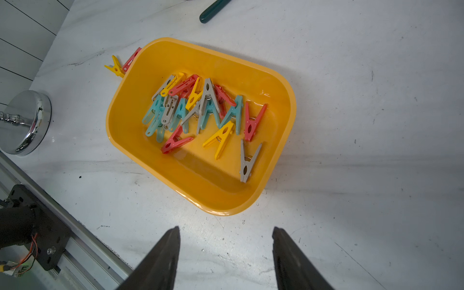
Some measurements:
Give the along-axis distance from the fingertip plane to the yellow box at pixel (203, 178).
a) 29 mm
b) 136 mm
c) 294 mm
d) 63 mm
b)
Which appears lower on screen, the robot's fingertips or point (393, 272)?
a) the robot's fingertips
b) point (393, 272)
b)
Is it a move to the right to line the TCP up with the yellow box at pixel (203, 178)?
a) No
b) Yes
a)
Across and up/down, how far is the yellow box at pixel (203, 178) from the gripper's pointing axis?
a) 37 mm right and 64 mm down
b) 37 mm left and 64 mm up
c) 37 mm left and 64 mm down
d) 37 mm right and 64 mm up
c)
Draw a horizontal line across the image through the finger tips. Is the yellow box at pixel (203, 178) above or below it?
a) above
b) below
a)
